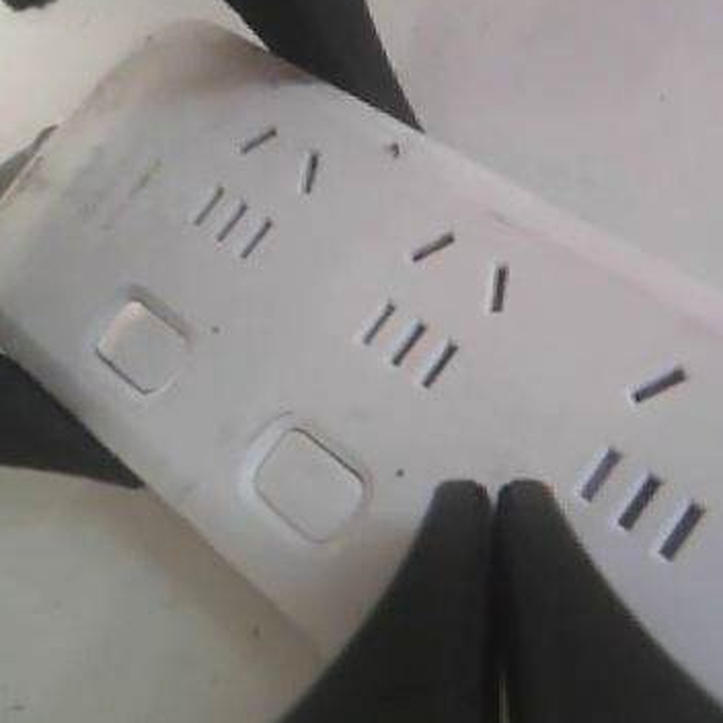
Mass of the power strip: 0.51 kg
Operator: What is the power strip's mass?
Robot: The power strip's mass is 0.51 kg.
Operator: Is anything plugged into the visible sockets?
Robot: No, the visible sockets are all empty.
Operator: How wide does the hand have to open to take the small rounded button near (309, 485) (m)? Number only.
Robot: 0.010
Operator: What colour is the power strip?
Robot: Dirty white
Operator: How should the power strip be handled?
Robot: Grip it gently by its outer edges and keep anything metal out of the slots.
